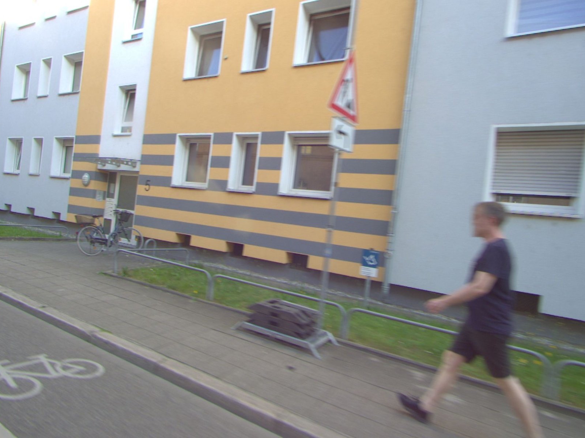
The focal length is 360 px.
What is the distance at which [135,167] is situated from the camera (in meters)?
10.5

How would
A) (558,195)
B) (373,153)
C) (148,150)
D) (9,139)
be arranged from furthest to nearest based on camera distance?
1. (9,139)
2. (148,150)
3. (373,153)
4. (558,195)

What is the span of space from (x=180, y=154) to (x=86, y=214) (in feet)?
13.5

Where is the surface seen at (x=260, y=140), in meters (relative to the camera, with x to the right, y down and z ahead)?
(-0.75, -1.75, 8.36)

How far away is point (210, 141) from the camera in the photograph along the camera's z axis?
9.42m

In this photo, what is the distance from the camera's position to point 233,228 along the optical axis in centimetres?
857

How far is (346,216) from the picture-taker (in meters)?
7.25

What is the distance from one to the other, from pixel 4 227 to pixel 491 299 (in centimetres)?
1358

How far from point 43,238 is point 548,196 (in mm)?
12357

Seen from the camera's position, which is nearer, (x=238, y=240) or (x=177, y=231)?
(x=238, y=240)

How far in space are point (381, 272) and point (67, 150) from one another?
39.3 feet

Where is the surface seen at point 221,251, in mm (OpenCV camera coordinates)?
(-1713, 763, 8668)

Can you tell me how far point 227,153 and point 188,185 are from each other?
1.74 metres

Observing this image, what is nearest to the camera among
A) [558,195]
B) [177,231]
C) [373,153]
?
[558,195]

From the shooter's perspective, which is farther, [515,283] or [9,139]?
[9,139]

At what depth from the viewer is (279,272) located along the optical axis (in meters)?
8.05

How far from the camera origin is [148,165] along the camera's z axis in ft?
32.9

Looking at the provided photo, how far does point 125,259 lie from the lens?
29.1ft

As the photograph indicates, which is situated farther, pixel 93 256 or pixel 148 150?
pixel 148 150

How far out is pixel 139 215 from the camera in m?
10.1

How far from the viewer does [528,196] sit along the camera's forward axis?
6201 millimetres

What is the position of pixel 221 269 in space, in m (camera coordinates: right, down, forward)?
(-1.64, 1.13, 8.23)

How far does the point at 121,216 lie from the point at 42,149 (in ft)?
19.7
